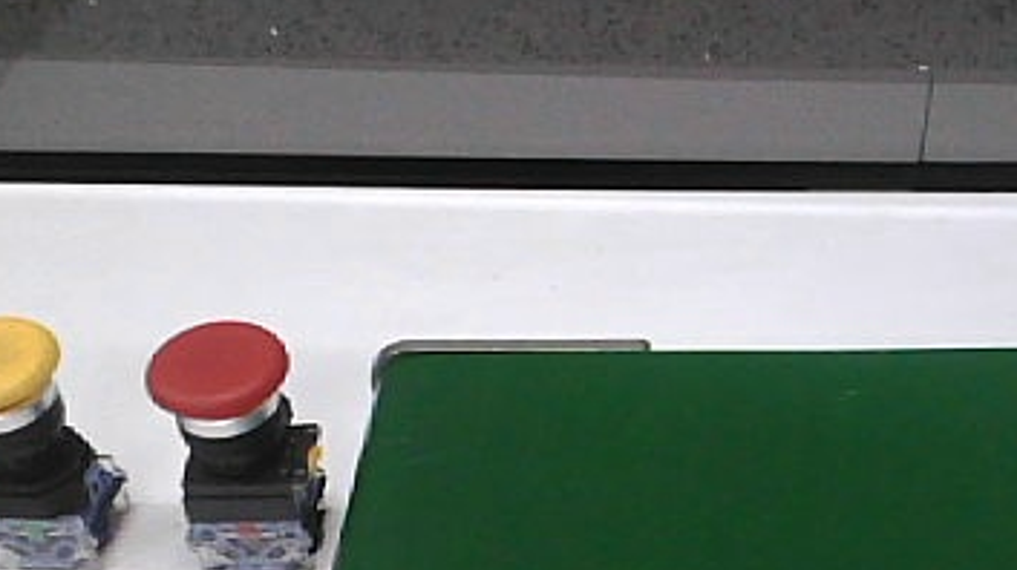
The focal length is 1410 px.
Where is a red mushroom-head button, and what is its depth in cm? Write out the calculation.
Pixel: (217, 369)
Endpoints: (148, 369), (286, 369)
Span in pixels = 286 - 148 = 138 px
Actual span ≈ 3.7 cm
Depth = focal length · actual span / span in pixels = 1410 · 3.7 / 138 = 37.8 cm
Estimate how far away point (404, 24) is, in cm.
54.4
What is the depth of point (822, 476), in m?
0.372
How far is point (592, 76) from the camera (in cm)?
56.2
